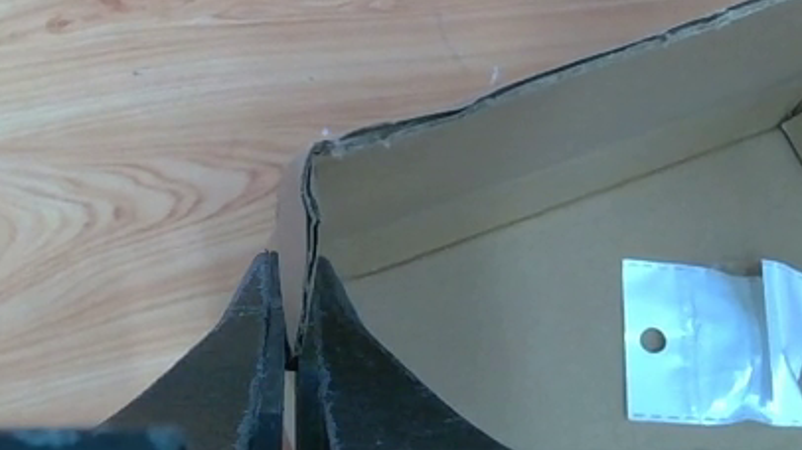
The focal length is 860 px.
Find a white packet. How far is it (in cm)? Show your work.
Position in the image: (718, 328)
Edge pixels: (722, 424), (724, 274)
Apparent size = √((724 − 722)² + (424 − 274)²) = 150 px
Actual size ≈ 4.7 cm
Depth = focal length × actual size ÷ apparent size = 860 × 4.7 ÷ 150 = 26.9 cm
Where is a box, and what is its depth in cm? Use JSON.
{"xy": [694, 150], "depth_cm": 28.1}
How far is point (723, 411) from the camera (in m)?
0.261
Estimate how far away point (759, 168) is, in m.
0.285
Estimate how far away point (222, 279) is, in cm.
27.6
